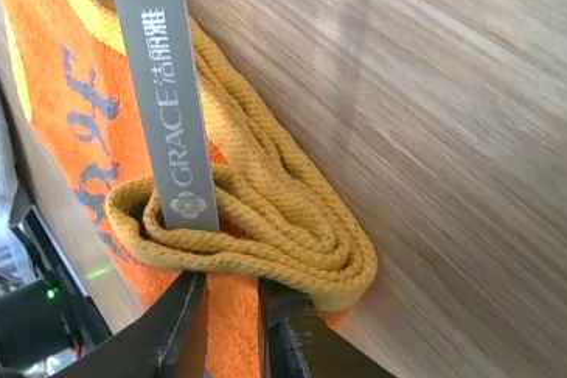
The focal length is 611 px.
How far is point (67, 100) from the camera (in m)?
0.23
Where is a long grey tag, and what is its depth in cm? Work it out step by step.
Position in the image: (160, 88)
Opposite edges: (138, 102), (199, 93)
Size in pixels = √((199 − 138)² + (102 − 93)²) = 62 px
Physical size ≈ 1.1 cm
Distance = focal length × physical size ÷ size in pixels = 611 × 1.1 ÷ 62 = 10.8 cm
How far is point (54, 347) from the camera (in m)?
0.48
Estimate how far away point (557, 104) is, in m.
0.09
